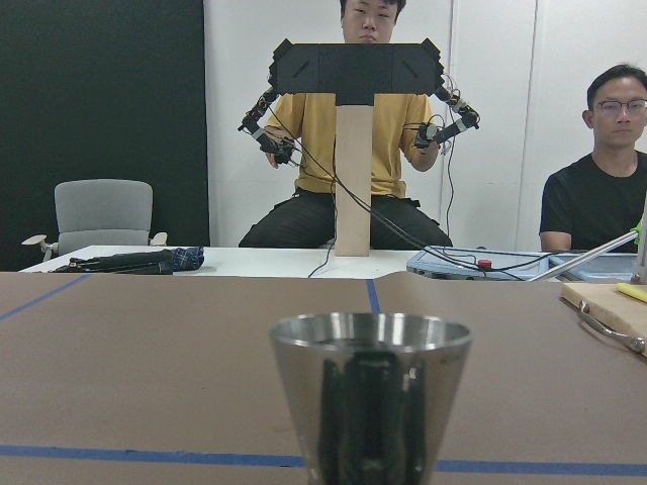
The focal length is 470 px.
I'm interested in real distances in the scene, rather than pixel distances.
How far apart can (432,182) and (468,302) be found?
6.719 feet

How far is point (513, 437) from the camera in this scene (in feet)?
0.984

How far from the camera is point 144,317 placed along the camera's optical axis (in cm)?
50.9

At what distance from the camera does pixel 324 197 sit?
1.656 metres

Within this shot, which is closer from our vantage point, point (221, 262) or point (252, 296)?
point (252, 296)

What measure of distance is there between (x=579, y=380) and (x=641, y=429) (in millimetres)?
68

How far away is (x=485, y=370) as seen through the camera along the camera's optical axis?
392mm

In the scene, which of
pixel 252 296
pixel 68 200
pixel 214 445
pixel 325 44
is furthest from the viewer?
pixel 68 200

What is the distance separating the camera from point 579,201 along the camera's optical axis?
157.2 cm

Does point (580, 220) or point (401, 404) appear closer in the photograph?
point (401, 404)

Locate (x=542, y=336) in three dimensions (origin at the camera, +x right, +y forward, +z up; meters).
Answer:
(0.215, 0.464, -0.091)

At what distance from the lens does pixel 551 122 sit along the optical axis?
2.452 meters

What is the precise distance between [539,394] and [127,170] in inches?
92.74

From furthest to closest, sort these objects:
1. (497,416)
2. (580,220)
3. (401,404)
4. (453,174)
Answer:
(453,174) > (580,220) > (497,416) > (401,404)

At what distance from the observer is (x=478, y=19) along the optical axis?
7.745 feet

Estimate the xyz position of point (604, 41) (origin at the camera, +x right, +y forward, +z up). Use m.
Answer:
(1.416, 2.364, 1.029)

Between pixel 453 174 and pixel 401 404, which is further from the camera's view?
pixel 453 174

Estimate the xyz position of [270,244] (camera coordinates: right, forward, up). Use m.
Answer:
(-0.164, 1.438, 0.003)

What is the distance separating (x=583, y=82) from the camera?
2406 millimetres

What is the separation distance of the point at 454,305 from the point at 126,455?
0.391m

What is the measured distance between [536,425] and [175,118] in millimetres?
2309

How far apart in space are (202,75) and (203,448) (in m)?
2.273

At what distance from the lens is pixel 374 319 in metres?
0.299
